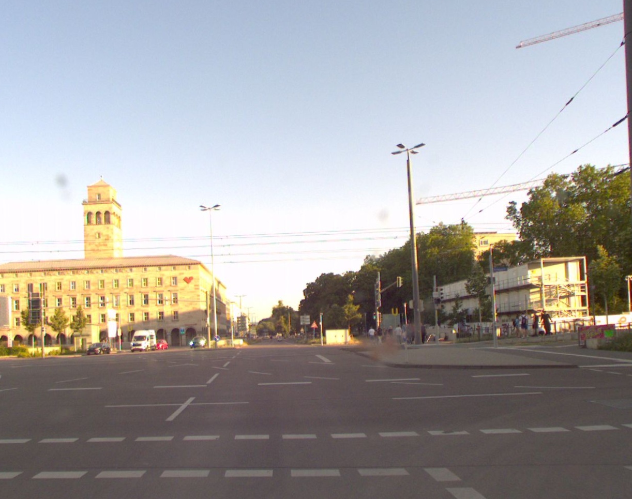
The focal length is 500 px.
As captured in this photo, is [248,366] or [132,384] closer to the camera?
[132,384]

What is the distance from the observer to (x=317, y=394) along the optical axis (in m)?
10.9

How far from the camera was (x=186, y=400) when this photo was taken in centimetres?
1027

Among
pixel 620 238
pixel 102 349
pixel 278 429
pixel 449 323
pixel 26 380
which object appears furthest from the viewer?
pixel 449 323

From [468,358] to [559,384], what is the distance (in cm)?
611

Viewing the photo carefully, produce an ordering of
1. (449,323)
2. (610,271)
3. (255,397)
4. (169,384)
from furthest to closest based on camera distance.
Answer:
(449,323) → (610,271) → (169,384) → (255,397)

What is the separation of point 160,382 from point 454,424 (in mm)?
9641

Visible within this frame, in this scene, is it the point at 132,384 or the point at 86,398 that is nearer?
the point at 86,398

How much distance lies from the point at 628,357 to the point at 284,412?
13.8 m

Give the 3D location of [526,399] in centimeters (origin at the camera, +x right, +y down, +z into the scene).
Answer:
(388, 281, 957)

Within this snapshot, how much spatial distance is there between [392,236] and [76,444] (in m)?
26.7

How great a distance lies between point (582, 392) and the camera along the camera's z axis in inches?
407

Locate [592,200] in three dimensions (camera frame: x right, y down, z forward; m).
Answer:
(36.70, -5.95, 74.03)

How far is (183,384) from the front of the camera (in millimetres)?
13386

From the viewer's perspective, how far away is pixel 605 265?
4050cm

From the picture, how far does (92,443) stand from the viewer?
6.42 metres

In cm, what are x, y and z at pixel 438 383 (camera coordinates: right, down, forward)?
(291, 326, 1226)

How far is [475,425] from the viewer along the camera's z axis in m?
7.34

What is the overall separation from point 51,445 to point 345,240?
2532 centimetres

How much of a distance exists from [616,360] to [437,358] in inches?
209

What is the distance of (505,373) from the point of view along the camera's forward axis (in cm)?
1418

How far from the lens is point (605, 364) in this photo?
1523cm

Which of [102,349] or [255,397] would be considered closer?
[255,397]
